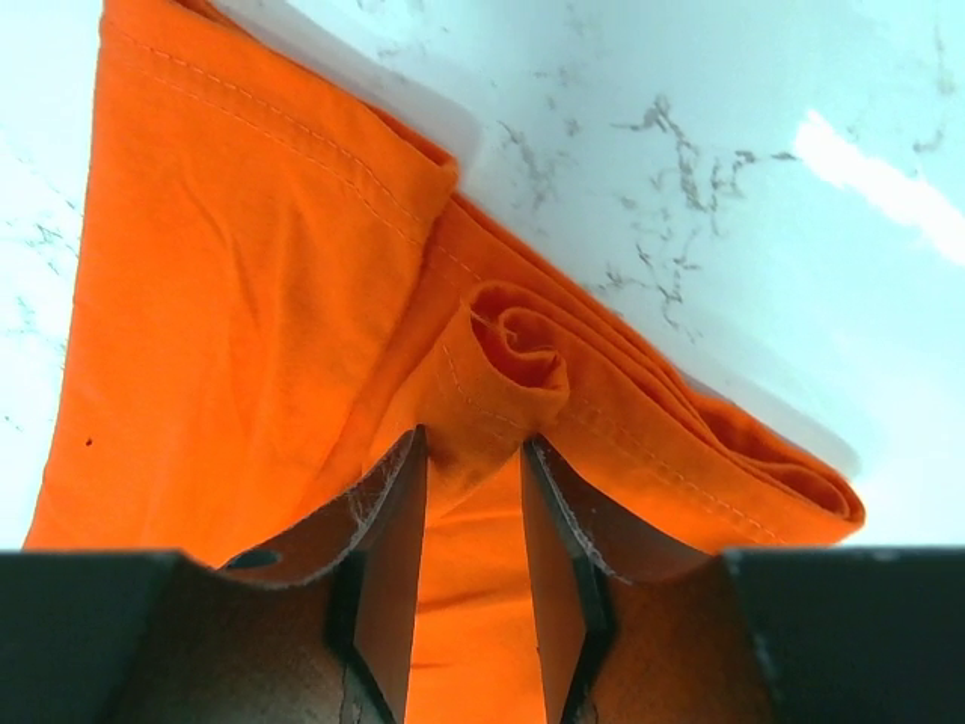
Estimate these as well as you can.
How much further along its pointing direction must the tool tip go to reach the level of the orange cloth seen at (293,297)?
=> 3.5 centimeters.
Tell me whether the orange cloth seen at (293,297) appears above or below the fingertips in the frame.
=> Above.
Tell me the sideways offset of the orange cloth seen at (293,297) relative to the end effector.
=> 4.7 centimeters to the left.
